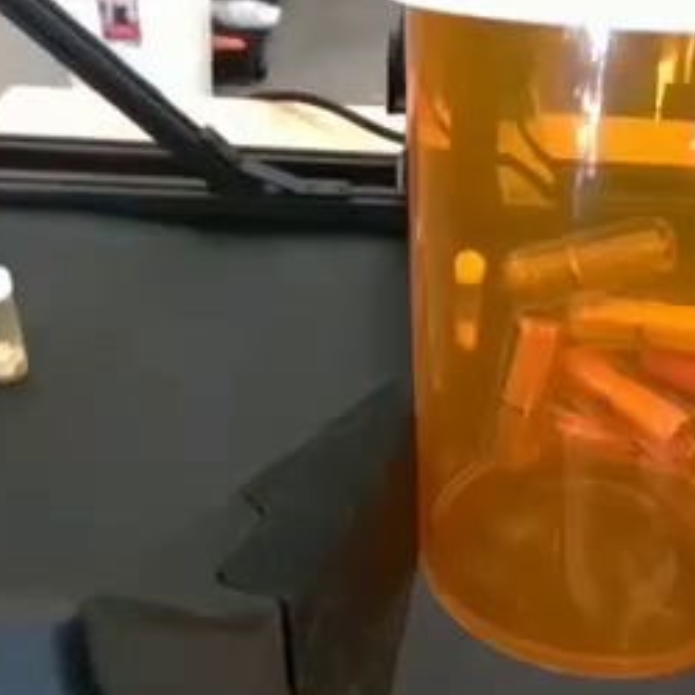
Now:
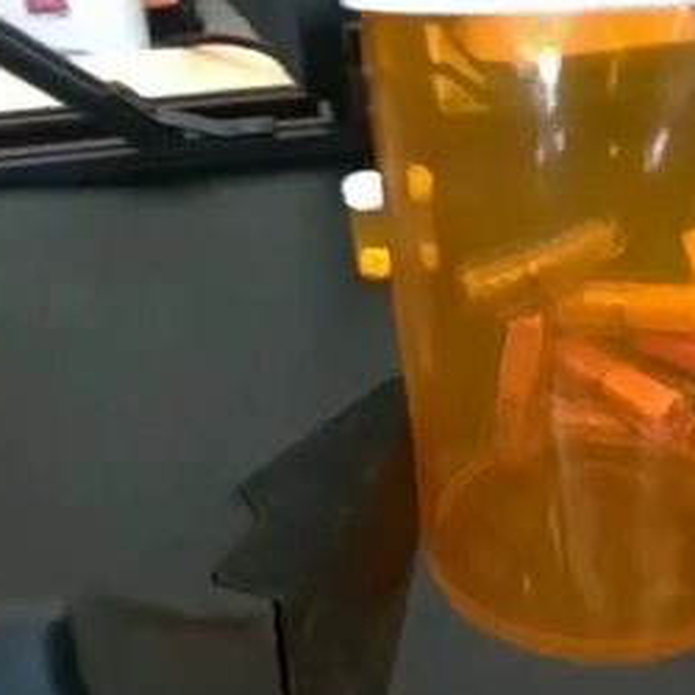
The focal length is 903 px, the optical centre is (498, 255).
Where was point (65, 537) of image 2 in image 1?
[105, 566]
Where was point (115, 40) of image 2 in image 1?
[186, 80]
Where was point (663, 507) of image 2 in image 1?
moved
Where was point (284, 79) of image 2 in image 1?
[365, 146]
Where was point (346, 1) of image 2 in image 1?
moved
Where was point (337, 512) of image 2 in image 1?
on the gripper
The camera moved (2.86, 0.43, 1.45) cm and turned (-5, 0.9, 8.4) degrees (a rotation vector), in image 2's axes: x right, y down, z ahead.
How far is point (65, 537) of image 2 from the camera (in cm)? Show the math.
Same point in image 1: (105, 566)
Lens distortion: small
Without the rotation = (105, 566) rotated by (5, -0.9, -8.4) degrees = (142, 535)
Parallax in x = 142 - 65 = 77 px
Pixels from centre = 142 - 498 = -356 px
Depth = (focal length * move right - pixels from centre * move ahead) / parallax = (903 * 2.86 - (-356) * 1.45) / 77 = (2582.58 - (-516.2)) / 77 = 3098.78 / 77 = 40.2 cm
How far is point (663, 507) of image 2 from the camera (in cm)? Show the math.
Same point in image 1: it moved, so can't triangulate
Depth ≈ 8.3 cm
